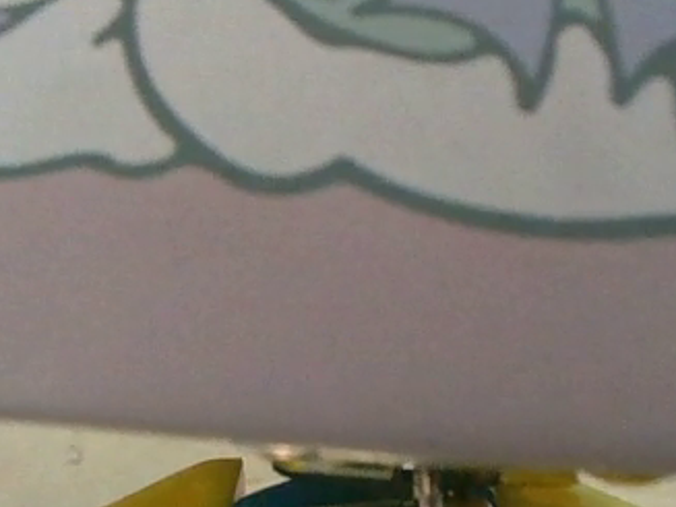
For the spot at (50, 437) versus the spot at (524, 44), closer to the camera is the spot at (524, 44).
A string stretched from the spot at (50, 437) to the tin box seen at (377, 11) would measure 7.9 inches.
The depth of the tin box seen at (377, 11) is 2.3 inches.
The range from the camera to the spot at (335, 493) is 3.2 inches.
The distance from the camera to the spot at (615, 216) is 2.1 inches.
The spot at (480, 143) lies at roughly 2.2 inches from the camera.
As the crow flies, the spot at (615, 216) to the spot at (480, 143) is 0.4 inches.
